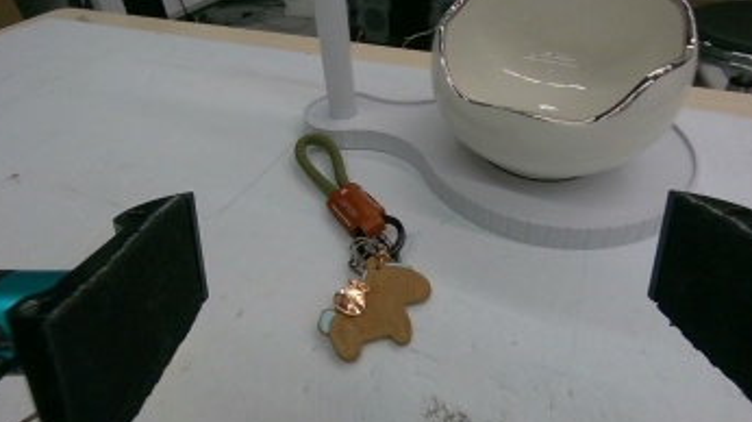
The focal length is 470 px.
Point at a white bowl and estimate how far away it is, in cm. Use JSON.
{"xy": [566, 38], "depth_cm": 29.2}
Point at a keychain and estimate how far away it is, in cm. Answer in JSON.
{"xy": [364, 316], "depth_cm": 21.7}
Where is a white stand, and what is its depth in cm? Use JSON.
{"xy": [594, 212], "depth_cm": 24.9}
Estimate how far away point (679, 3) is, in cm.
22.7
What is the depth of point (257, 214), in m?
0.281
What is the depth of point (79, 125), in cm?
37.8
